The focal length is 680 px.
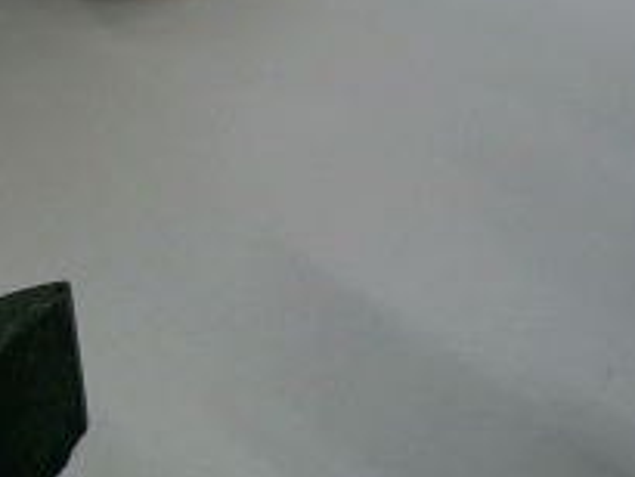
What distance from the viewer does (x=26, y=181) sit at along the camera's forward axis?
19.4 cm

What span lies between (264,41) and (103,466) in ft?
0.417

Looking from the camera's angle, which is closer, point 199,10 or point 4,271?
point 4,271

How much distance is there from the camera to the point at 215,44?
0.208m

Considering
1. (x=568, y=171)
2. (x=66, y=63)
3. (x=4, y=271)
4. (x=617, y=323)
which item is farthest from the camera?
(x=66, y=63)

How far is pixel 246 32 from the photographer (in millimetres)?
208

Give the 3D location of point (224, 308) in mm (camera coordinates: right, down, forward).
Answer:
(-21, 16, 157)

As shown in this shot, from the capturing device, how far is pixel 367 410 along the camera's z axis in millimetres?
136

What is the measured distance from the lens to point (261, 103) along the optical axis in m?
0.190

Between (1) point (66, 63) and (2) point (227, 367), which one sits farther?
(1) point (66, 63)

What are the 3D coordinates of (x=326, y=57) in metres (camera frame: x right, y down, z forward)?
(0.003, -0.052, 0.195)

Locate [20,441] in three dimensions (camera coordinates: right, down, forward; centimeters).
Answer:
(-3.4, 2.3, 7.7)

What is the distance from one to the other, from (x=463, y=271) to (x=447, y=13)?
0.085 m

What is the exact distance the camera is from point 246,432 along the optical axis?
140 millimetres

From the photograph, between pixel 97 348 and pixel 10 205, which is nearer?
pixel 97 348

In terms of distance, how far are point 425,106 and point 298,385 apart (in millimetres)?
81

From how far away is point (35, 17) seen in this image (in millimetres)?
236

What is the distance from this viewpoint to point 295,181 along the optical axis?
0.566 feet

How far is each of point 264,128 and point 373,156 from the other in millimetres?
33

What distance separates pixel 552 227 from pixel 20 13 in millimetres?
194

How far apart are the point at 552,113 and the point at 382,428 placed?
0.294 ft

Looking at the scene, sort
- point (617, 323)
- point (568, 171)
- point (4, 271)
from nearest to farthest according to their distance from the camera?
point (617, 323) → point (568, 171) → point (4, 271)

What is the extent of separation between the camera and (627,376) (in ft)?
0.422
